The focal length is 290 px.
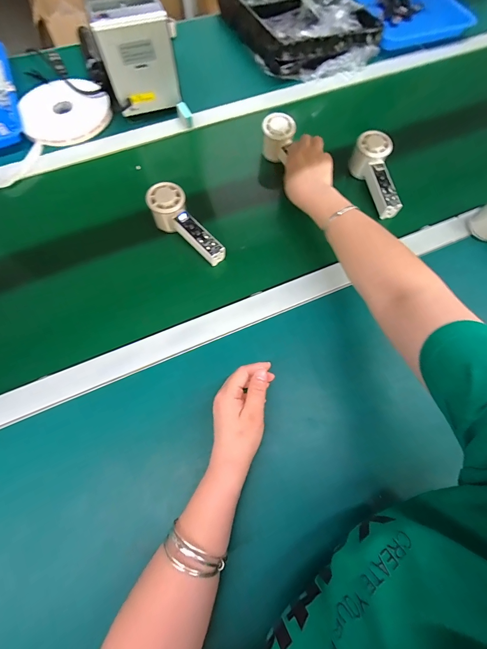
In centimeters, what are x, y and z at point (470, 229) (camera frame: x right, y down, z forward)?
(39.1, -16.3, 49.3)

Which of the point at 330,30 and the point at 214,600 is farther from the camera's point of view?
the point at 330,30

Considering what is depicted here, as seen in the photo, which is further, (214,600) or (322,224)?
(322,224)

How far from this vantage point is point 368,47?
65.2cm

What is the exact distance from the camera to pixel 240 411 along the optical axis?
316 millimetres

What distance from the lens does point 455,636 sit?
16.8cm

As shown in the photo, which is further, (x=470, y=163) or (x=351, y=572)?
(x=470, y=163)

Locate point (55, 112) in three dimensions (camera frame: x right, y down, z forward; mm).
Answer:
(-387, -438, 592)

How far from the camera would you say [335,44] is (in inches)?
25.25

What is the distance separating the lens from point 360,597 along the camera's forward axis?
8.70 inches

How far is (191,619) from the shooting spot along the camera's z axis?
27.4cm

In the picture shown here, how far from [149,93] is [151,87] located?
0.038 feet

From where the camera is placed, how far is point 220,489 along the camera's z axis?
11.61 inches

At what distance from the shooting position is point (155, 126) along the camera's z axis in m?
0.60

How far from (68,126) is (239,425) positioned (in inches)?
26.52

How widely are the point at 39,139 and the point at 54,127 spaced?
39 mm

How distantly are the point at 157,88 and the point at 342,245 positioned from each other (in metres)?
0.50

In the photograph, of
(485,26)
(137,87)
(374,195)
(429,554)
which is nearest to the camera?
(429,554)

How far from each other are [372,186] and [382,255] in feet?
0.78

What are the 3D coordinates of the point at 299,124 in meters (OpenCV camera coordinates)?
(0.153, -0.544, 0.780)

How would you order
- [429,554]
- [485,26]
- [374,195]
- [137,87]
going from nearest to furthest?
[429,554]
[374,195]
[137,87]
[485,26]

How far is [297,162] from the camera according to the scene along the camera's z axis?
1.507 feet

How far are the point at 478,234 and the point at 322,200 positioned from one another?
29.7cm
